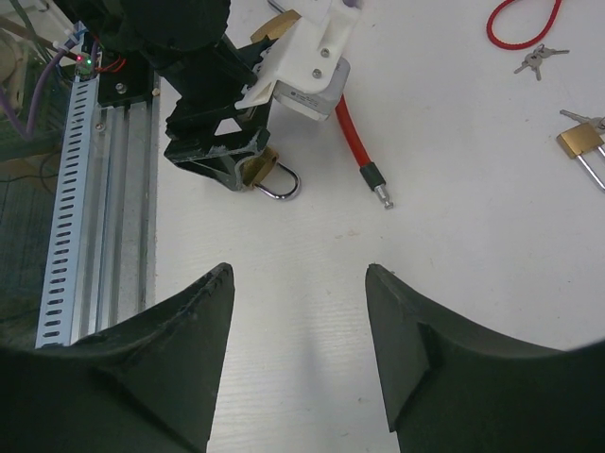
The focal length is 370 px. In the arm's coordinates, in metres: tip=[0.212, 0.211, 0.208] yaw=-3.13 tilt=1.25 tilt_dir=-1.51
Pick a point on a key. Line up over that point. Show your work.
Key: at (580, 118)
Where the gripper would land: (333, 325)
Error right in the image ≈ 0.250 m
Error up in the image ≈ 0.194 m
Image right, in the arm's axes = (cos(yaw), sin(yaw)) = (cos(-3.13), sin(-3.13)) = (-1.000, -0.012)
Image up, in the arm's axes = (-sin(yaw), cos(yaw)) = (0.012, -1.000)
Move = error right × image right + error up × image up = 0.250 × (-1.000, -0.012) + 0.194 × (0.012, -1.000) = (-0.248, -0.197) m
New position = tip + move = (0.212, 0.211) + (-0.248, -0.197) = (-0.036, 0.014) m
Length of the move = √((-0.248)² + (-0.197)²) = 0.317 m
Already lined up (within 0.02 m)? 0.317 ≥ 0.02, so no
